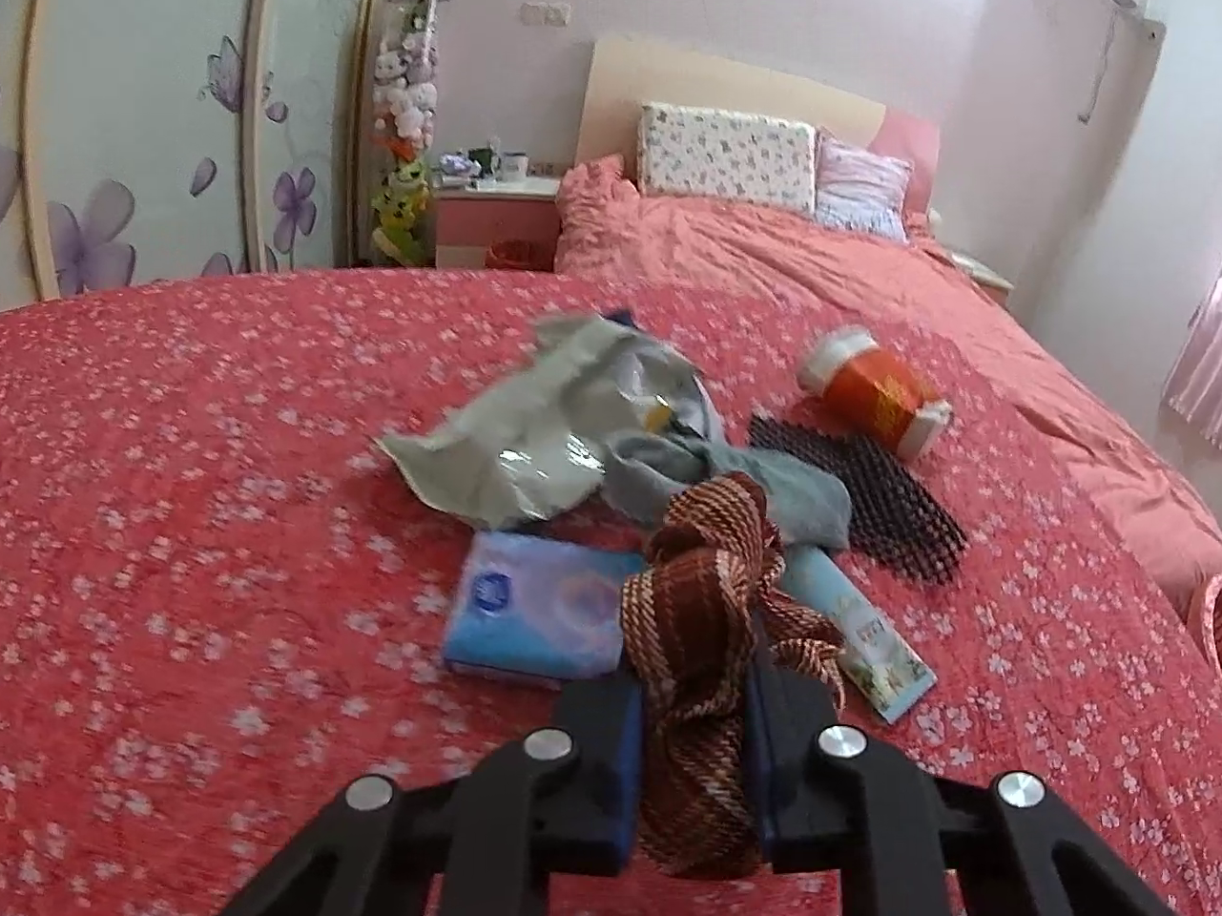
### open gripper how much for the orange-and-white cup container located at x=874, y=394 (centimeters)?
Approximately 8.7 centimeters.

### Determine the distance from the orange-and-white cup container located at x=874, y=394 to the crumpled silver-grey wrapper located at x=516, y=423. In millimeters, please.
Close to 198 millimeters.

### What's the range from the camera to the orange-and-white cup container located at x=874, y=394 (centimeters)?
Approximately 31.9 centimeters.

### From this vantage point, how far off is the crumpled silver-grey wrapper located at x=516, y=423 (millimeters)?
The camera is 222 millimeters from the crumpled silver-grey wrapper located at x=516, y=423.

